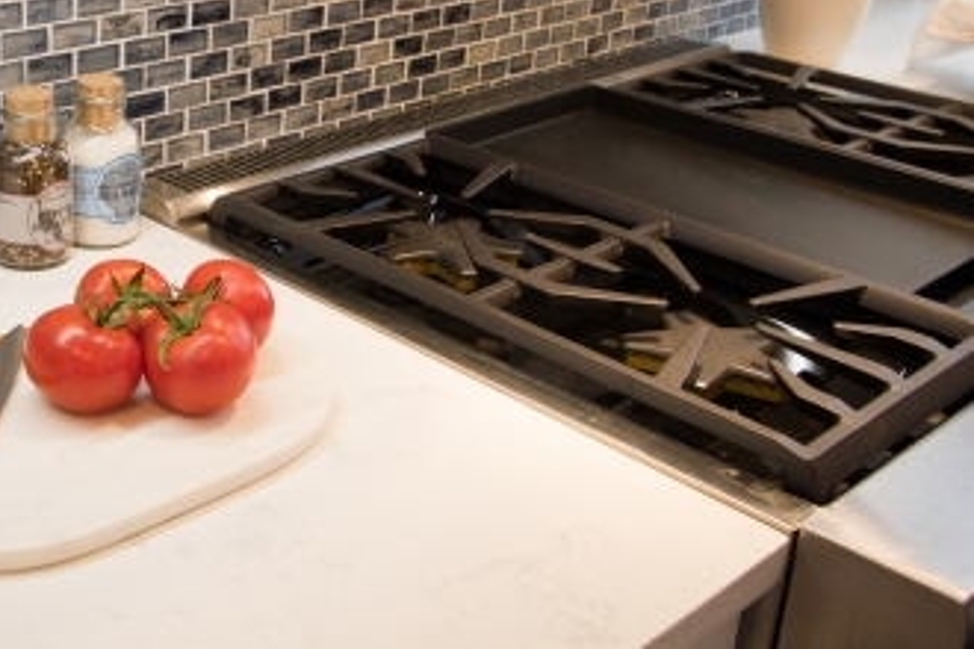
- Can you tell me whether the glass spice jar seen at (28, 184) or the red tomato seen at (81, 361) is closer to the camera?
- The nearer one is the red tomato.
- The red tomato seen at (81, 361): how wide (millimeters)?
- Something like 73 mm.
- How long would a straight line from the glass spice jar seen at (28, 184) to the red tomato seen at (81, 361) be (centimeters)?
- I'd say 23.4 cm.
